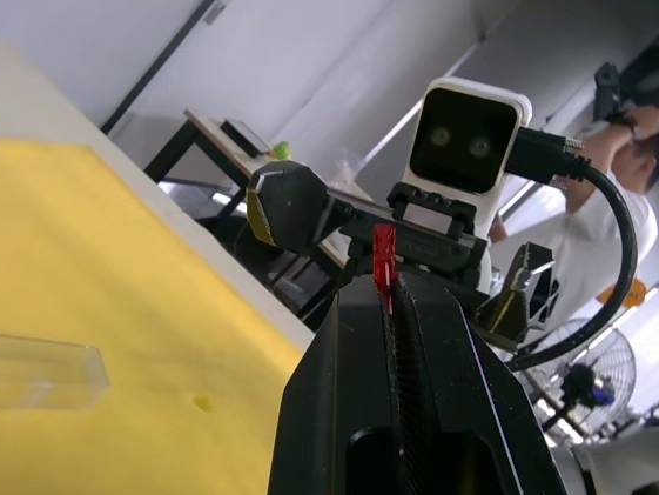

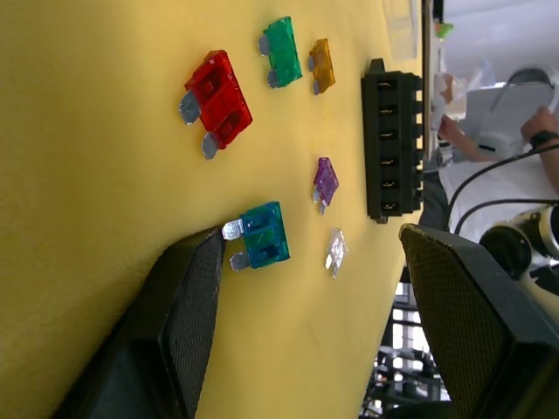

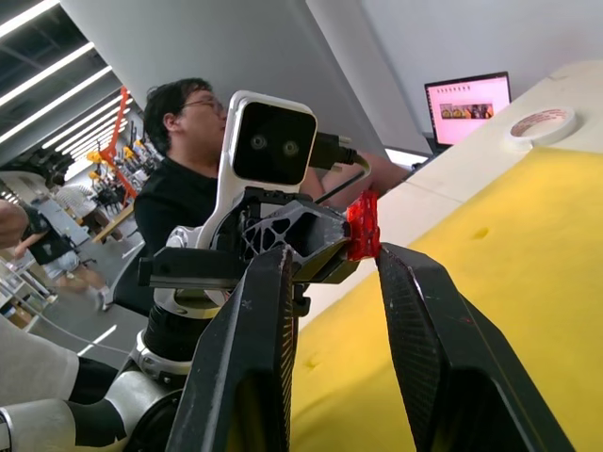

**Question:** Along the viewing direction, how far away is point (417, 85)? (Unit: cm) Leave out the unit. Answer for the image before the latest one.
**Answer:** 21.7

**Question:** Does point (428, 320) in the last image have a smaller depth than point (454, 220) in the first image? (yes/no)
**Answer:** Yes.

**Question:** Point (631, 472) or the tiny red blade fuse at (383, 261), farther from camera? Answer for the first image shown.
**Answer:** point (631, 472)

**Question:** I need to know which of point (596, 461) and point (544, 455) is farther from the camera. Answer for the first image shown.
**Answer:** point (596, 461)

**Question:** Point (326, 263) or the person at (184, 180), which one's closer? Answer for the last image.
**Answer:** point (326, 263)

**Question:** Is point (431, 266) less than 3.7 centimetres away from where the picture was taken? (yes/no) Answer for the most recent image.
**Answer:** No.

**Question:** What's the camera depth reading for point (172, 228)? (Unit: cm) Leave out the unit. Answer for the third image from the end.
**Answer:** 60.5

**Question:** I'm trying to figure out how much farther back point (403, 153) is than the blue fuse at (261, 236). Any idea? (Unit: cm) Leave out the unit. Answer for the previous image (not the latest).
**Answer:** 12.5

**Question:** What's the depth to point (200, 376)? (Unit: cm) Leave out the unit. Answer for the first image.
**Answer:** 39.3

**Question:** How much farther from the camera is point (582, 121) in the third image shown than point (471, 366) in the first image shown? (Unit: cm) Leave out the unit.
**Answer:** 51.7

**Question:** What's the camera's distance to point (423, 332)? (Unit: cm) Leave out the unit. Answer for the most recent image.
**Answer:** 6.6

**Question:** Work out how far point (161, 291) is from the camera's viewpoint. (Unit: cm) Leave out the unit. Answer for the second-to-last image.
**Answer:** 6.5

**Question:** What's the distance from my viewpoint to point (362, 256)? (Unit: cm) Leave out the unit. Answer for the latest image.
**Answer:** 10.1

